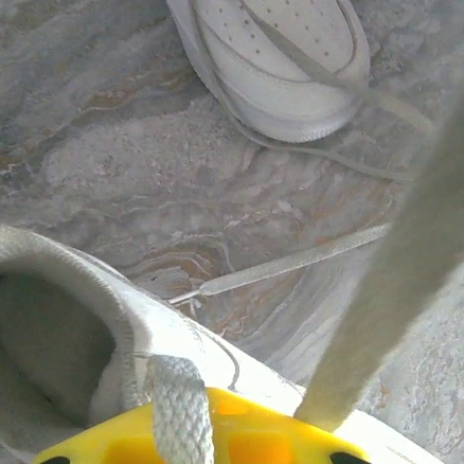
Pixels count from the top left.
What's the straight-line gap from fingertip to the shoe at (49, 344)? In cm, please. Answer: 11.6 cm away.
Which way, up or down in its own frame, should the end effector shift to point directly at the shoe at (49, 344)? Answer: Move the gripper down.
